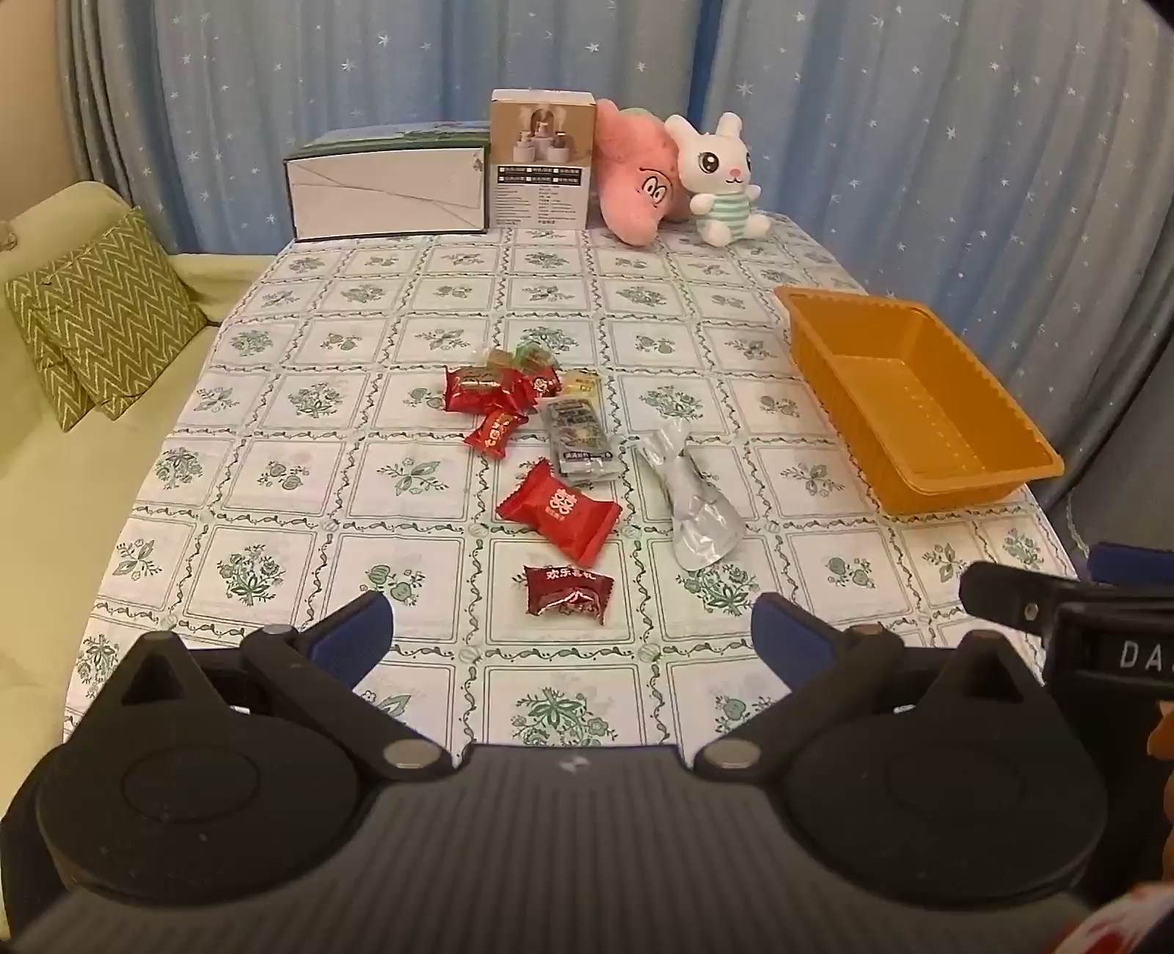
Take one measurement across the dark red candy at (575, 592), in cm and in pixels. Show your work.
Actual size ~ 5.0 cm
Edges: (526, 588), (609, 596)
Size in pixels = sqrt((609 - 526)**2 + (596 - 588)**2) = 83 px
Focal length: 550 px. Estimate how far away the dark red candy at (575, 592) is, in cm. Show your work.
Depth = focal length * actual size / size in pixels = 550 * 5.0 / 83 = 33.1 cm
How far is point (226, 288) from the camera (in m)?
1.055
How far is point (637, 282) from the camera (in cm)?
60.1
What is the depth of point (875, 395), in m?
0.497
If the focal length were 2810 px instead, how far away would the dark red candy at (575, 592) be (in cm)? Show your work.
Depth = focal length * actual size / size in pixels = 2810 * 5.0 / 83 = 169.3 cm
